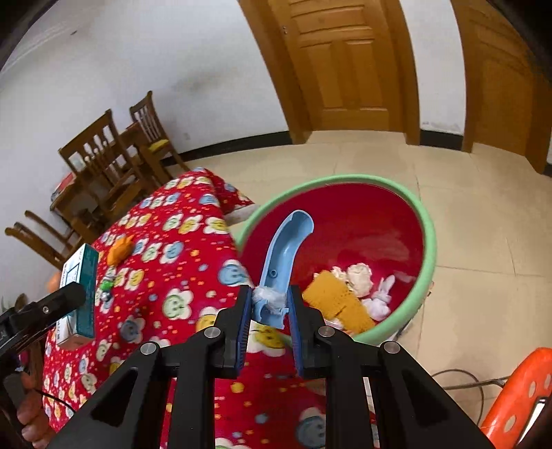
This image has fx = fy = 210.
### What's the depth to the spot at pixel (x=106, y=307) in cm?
23.8

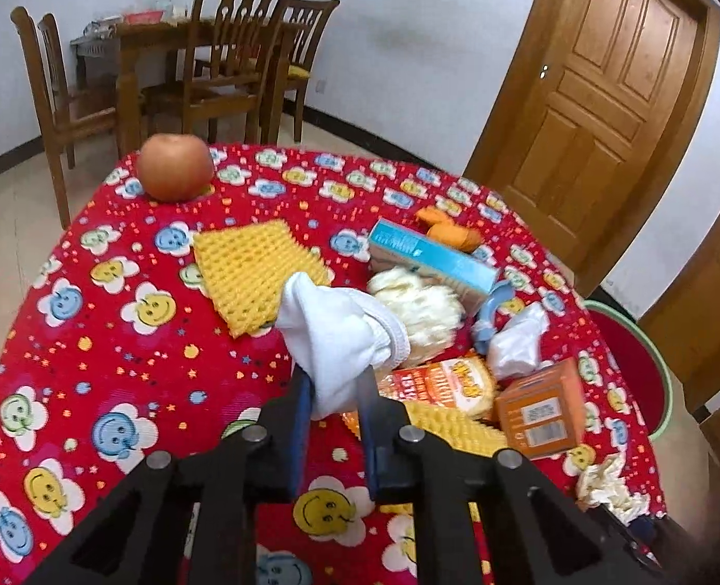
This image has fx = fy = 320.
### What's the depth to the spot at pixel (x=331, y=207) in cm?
30.4

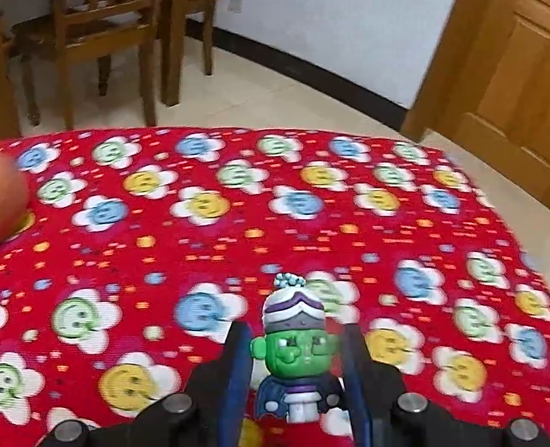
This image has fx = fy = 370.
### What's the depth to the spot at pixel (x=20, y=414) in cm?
13.7

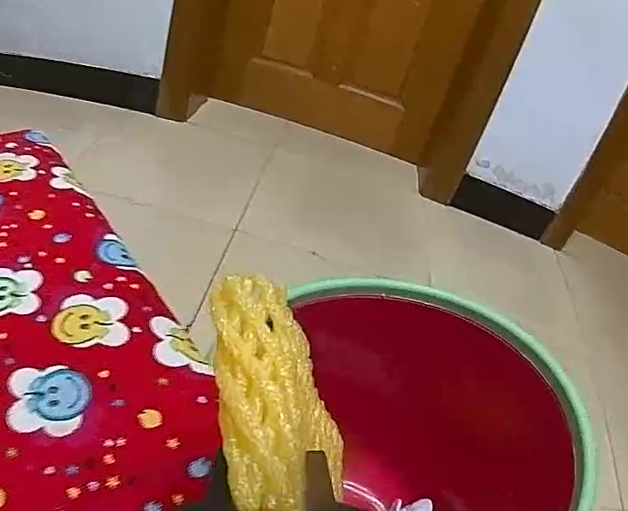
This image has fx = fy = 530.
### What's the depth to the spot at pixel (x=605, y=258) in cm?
178.3

